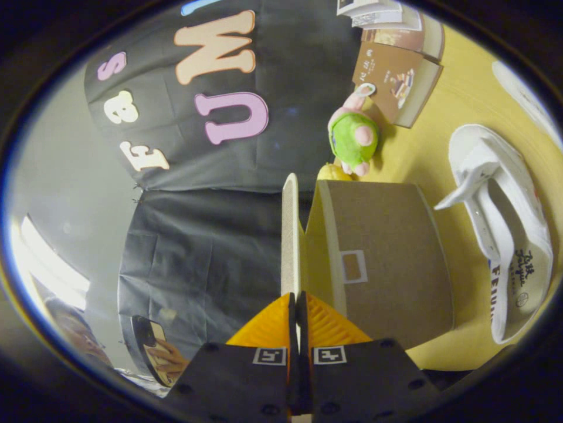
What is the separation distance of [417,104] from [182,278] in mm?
1099

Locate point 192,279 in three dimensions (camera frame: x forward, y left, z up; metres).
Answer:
(0.815, 0.442, -0.373)

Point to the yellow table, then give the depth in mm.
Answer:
(447, 123), 157 mm

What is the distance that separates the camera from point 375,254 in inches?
7.17

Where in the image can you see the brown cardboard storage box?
(389, 264)

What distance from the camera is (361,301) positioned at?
15.2cm

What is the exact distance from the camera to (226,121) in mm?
749

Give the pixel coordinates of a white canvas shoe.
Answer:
[506,235]

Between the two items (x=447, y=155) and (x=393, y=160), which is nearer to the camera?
(x=447, y=155)

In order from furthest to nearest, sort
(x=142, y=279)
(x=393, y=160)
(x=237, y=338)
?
(x=142, y=279)
(x=393, y=160)
(x=237, y=338)

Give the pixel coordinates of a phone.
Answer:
(144,335)

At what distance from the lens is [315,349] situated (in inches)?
2.46

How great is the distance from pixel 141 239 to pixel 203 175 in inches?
23.91

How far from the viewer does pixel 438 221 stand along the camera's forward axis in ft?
0.68

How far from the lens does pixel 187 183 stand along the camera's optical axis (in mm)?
1120

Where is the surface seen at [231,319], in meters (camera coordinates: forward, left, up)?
(0.704, 0.235, -0.541)

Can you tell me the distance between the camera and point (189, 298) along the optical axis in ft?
2.49

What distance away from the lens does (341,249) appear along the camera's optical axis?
0.614 ft

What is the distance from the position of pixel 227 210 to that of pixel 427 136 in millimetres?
985

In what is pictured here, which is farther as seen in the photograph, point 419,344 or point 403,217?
point 403,217

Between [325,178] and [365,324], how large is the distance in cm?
47.8
